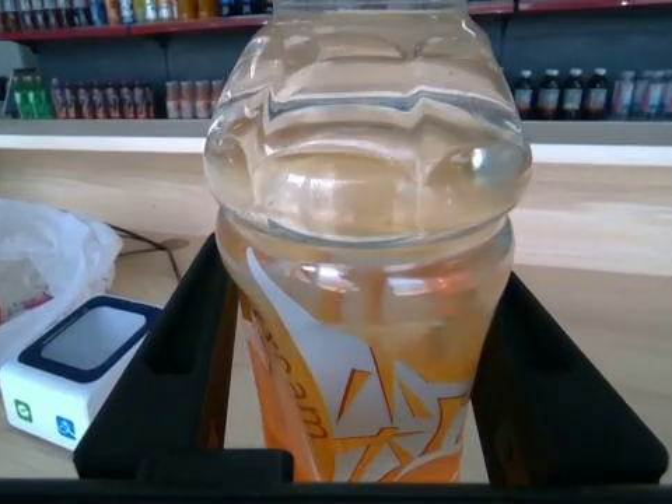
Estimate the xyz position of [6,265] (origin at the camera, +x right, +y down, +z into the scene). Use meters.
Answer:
(-0.425, 0.017, 0.565)

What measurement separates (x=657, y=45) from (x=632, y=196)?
5.365 feet

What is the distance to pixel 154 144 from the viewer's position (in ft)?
2.024

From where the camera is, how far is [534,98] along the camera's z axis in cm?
183.5

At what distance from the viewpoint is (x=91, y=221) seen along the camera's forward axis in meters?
0.577

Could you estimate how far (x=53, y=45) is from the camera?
2.019 meters

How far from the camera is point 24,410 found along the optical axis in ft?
1.084

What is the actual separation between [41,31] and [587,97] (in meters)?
2.233

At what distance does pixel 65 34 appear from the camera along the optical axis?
188.6 centimetres

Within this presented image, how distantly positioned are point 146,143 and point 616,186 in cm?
59.0

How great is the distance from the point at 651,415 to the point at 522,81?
5.704 feet

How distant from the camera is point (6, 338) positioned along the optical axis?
1.353 feet

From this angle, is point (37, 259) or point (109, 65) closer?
point (37, 259)

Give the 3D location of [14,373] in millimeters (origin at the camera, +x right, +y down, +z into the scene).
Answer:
(-238, 90, 325)

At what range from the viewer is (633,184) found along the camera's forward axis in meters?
0.528

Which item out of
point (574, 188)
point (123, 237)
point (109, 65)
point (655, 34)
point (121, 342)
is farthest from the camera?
point (109, 65)

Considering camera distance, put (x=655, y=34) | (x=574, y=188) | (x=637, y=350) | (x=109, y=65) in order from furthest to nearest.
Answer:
1. (x=109, y=65)
2. (x=655, y=34)
3. (x=574, y=188)
4. (x=637, y=350)

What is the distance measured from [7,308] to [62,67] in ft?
6.555

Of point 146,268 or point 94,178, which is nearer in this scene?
point 146,268

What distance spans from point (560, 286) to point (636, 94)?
5.063 ft

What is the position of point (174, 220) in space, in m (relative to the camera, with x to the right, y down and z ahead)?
(-0.264, -0.051, 0.733)

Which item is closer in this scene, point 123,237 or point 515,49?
point 123,237

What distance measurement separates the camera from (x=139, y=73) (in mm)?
2071
